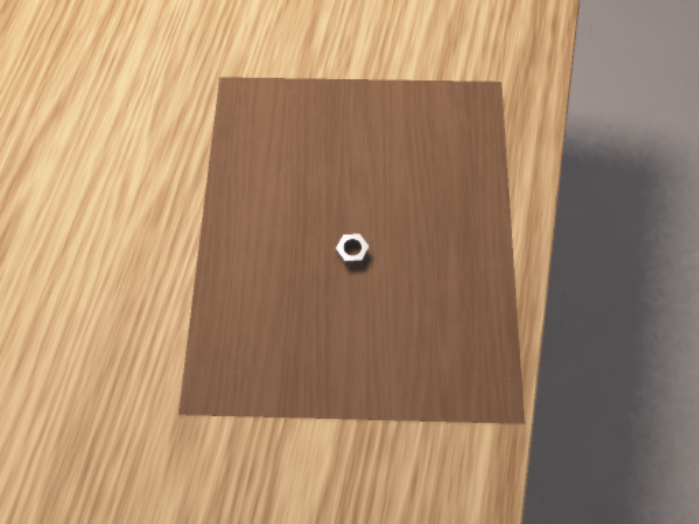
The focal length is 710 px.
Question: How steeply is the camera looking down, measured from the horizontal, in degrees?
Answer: 67°

